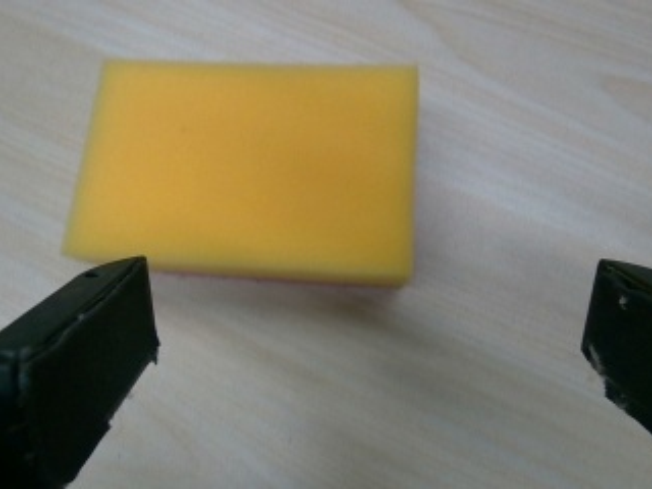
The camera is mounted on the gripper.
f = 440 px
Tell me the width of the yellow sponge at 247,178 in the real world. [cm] Just about 6.9 centimeters.
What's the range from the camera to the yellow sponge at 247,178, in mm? The camera is 137 millimeters from the yellow sponge at 247,178.
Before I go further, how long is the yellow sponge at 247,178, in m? I'd put the yellow sponge at 247,178 at 0.104 meters.
